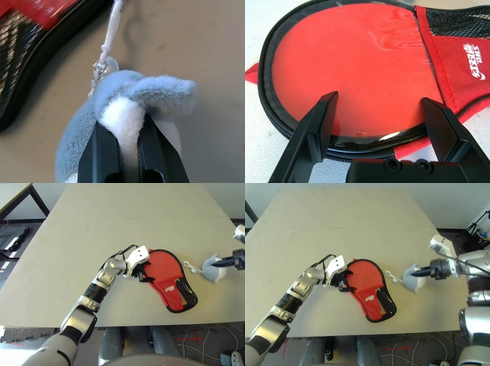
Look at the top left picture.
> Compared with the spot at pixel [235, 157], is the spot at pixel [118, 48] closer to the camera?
No.
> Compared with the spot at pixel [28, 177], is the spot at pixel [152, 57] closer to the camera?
Yes.
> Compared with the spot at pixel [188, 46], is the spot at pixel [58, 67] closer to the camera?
No.
